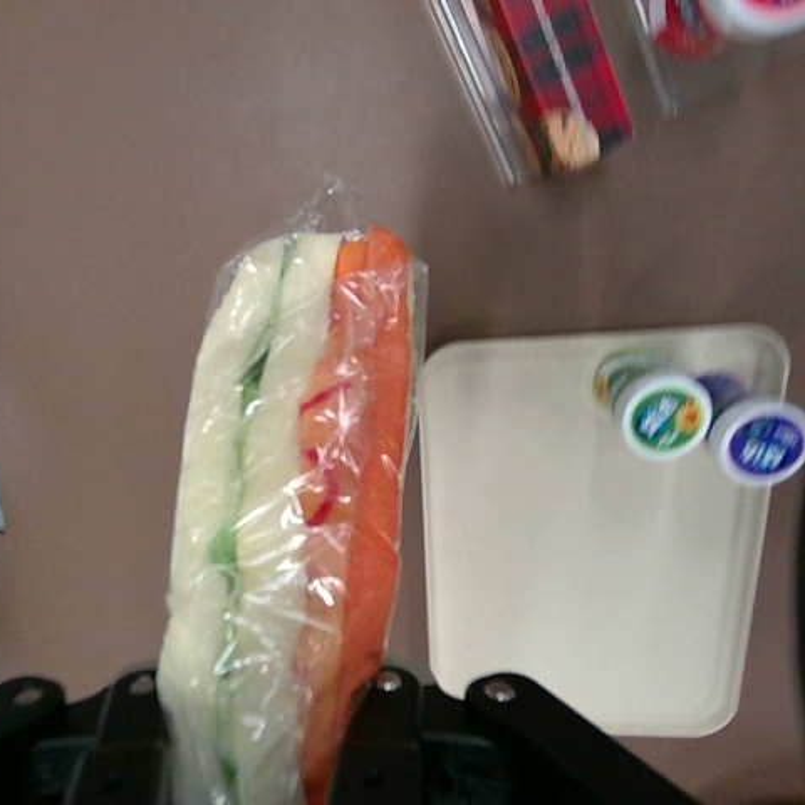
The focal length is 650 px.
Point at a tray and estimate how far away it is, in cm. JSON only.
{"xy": [542, 537], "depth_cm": 53.8}
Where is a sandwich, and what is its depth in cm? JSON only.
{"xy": [292, 505], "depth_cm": 10.6}
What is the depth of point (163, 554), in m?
0.590
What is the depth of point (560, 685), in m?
0.587
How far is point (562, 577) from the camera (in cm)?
54.9
